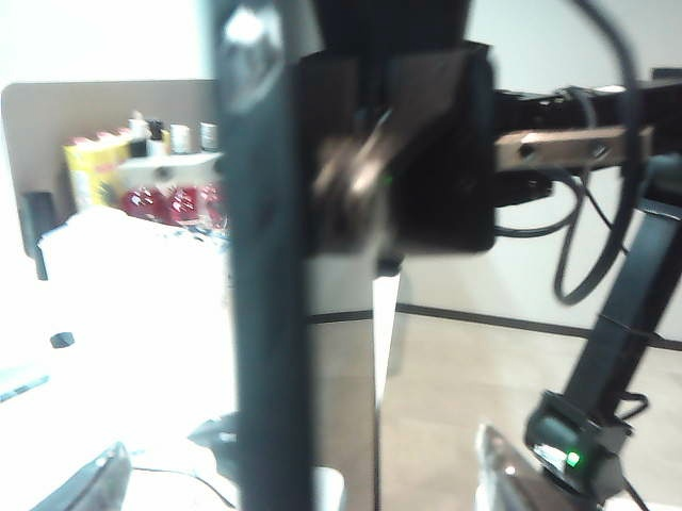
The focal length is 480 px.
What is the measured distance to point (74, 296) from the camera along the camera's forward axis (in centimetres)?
82.1

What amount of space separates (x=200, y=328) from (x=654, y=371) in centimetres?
212.2

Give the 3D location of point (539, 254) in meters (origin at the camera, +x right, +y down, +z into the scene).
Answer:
(0.904, -0.009, 2.315)

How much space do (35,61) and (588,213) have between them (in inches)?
96.14

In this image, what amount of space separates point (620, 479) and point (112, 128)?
1117mm

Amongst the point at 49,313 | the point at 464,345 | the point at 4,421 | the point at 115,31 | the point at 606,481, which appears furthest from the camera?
the point at 464,345

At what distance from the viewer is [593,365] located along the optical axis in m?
0.441

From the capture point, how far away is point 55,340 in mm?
685

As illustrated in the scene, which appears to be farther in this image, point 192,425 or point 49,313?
point 49,313

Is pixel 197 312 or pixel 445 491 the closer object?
pixel 197 312

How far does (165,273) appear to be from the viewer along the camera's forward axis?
77.6 centimetres

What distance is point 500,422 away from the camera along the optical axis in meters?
1.800

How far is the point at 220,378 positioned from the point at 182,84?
3.248ft

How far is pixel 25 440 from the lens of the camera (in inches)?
21.27

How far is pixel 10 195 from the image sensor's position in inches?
33.99

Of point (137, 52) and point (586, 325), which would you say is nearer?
point (137, 52)

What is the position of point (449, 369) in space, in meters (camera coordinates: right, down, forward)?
(0.426, 0.488, 2.085)

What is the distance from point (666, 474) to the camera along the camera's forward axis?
155.2 cm

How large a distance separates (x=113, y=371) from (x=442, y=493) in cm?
114.8

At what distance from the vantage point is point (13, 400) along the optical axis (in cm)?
59.7

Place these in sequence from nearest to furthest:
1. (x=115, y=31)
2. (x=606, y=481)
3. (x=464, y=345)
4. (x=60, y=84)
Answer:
(x=606, y=481), (x=60, y=84), (x=115, y=31), (x=464, y=345)

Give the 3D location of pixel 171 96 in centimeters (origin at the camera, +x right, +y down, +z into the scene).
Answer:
(-48.2, -43.2, 130.6)

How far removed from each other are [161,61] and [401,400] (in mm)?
1645
